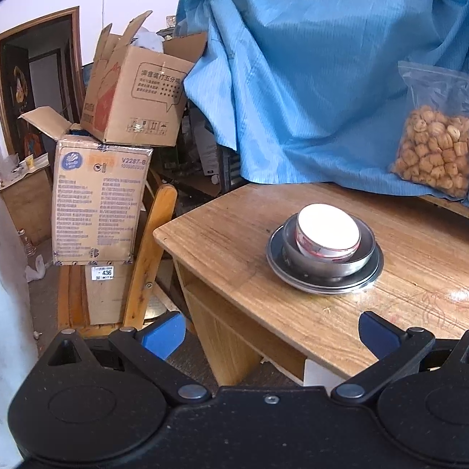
narrower than 4 centimeters, the small white bowl at column 327, row 235? Format: JSON
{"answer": false}
Who's closer to the camera, the steel bowl at column 311, row 266 or the blue cloth at column 299, row 85? Format: JSON
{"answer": "steel bowl"}
Estimate how far from the lens the small white bowl at column 327, row 235 is. Use cm. Format: JSON
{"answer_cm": 33.8}
